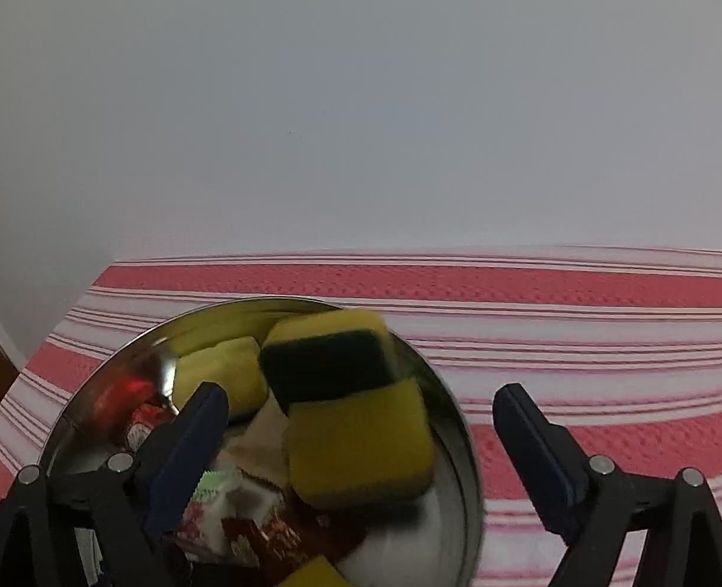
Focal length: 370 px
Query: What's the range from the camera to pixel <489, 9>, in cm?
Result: 21.4 cm.
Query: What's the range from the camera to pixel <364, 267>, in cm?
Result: 35.6 cm.
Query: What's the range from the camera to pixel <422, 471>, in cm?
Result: 14.5 cm.
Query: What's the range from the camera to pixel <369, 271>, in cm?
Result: 34.9 cm.
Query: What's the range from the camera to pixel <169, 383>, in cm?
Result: 23.8 cm.
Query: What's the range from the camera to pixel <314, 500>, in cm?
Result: 15.1 cm.
